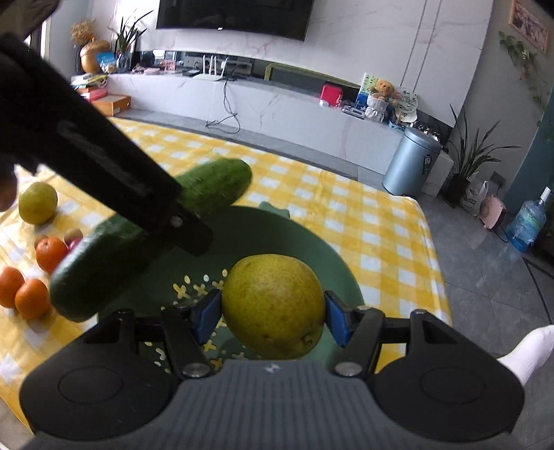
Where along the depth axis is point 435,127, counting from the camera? I'd say 147.3 cm.
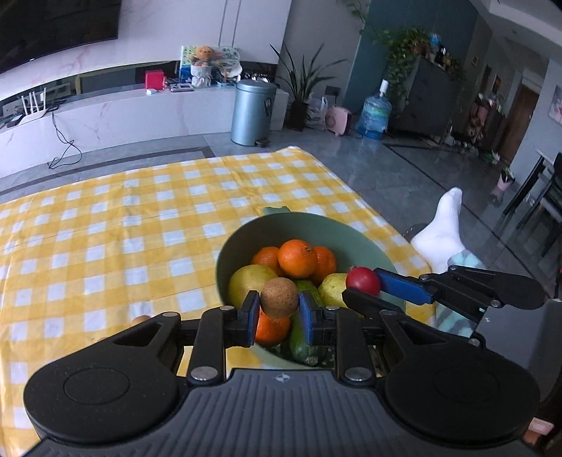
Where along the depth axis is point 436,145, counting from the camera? I'd say 286.7 cm.
